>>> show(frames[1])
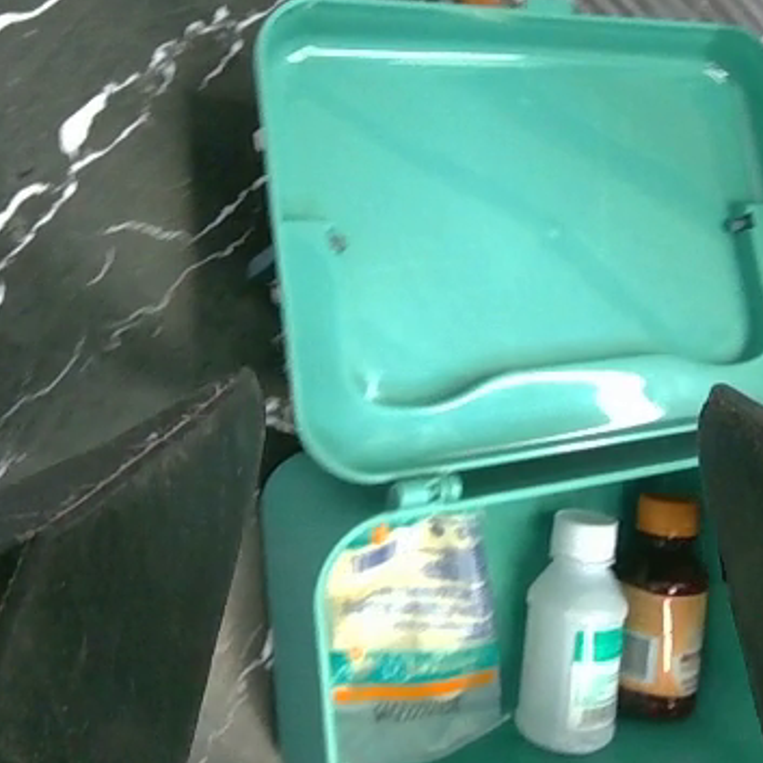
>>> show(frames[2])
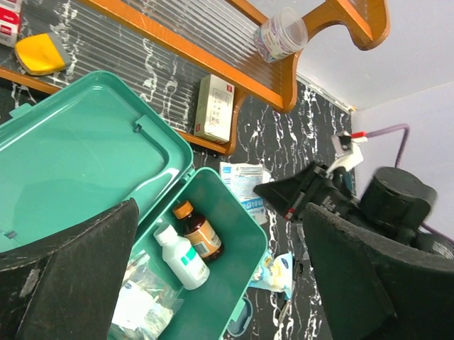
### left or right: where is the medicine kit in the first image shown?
right

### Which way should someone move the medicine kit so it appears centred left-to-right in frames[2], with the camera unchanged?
right

